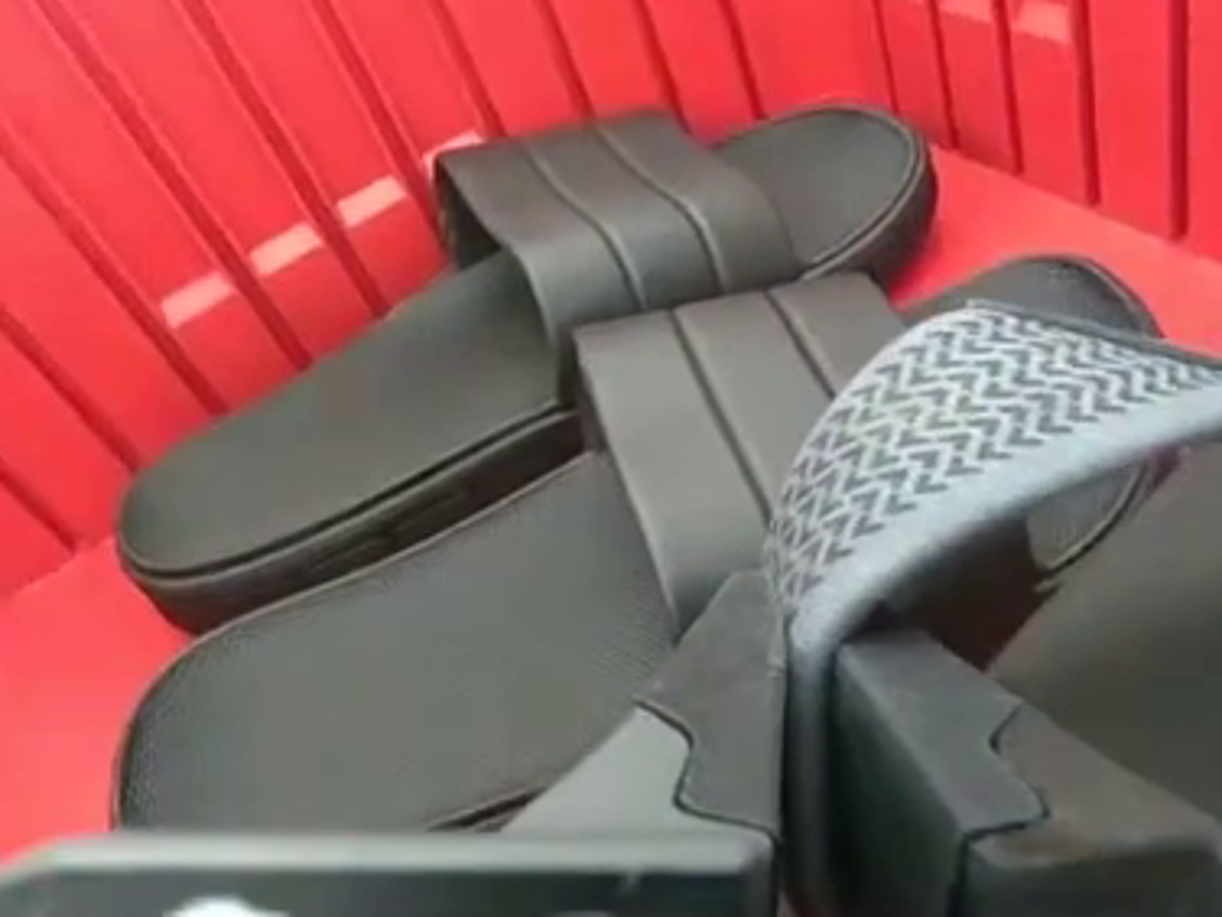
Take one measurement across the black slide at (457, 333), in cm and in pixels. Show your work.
True size ≈ 25.8 cm
Opposite edges: (118, 525), (857, 109)
Apparent size = sqrt((857 - 118)^2 + (525 - 109)^2) = 848 px
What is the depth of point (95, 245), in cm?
31.2
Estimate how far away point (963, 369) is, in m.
0.102
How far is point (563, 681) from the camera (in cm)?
21.9
